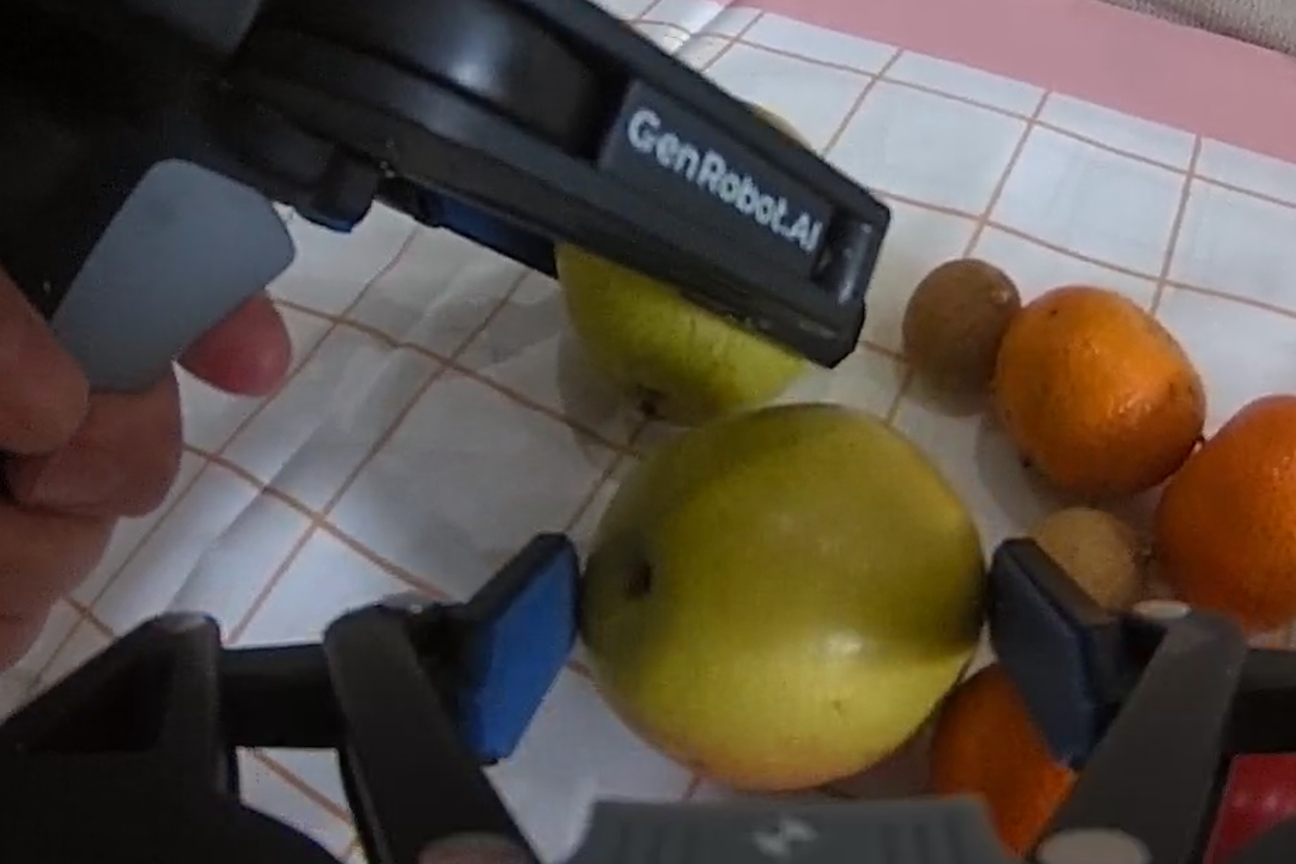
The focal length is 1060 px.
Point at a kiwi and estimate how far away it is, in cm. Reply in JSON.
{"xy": [958, 315], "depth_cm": 23.0}
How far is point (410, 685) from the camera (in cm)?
7.7
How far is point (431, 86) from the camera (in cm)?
8.9
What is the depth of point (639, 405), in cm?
23.2
